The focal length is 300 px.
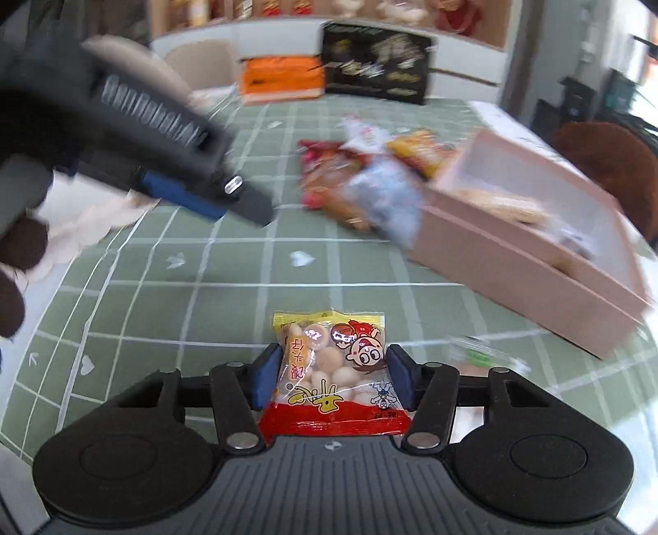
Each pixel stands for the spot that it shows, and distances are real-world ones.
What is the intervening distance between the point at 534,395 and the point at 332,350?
0.288 ft

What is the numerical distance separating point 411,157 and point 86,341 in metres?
0.371

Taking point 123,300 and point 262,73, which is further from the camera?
point 262,73

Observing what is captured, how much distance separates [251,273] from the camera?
235 mm

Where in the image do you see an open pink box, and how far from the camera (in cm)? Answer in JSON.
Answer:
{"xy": [530, 264], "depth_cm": 18.4}

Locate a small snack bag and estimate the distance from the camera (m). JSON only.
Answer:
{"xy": [331, 371], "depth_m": 0.129}

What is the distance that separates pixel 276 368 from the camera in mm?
121

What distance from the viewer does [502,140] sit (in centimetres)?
29.8

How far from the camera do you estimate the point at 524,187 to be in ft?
1.039

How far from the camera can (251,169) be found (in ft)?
1.112

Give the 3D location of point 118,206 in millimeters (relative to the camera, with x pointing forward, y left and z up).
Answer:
(279, 241, 81)

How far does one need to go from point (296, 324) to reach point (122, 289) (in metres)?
0.175

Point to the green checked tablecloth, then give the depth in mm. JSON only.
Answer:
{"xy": [230, 296], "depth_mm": 220}

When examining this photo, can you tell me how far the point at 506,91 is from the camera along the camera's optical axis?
2391 millimetres

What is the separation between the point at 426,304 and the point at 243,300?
136mm

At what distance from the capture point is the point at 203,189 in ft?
0.369

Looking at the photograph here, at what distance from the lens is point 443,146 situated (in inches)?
14.19

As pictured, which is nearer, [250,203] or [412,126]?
[250,203]

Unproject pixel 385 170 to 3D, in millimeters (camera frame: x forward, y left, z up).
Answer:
(271, -50, 99)

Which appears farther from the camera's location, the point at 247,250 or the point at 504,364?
the point at 247,250
